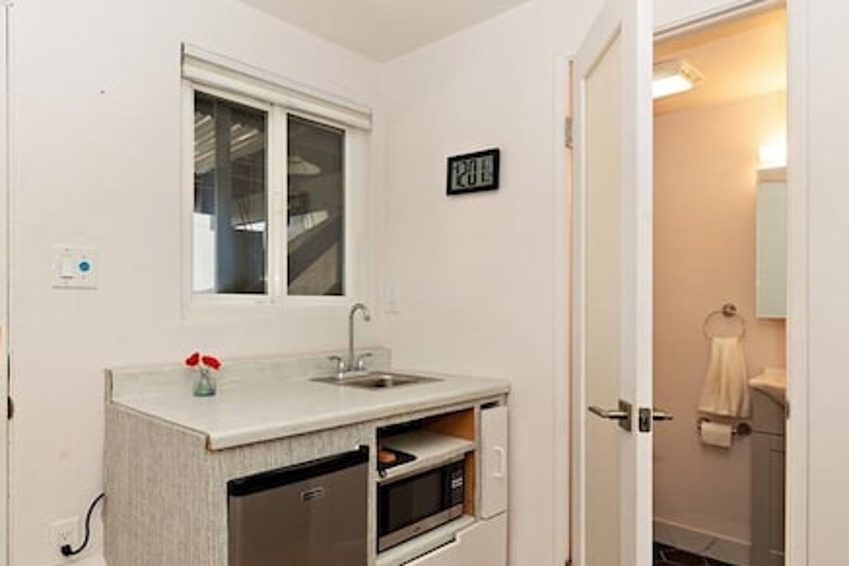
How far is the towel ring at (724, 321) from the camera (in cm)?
287.6
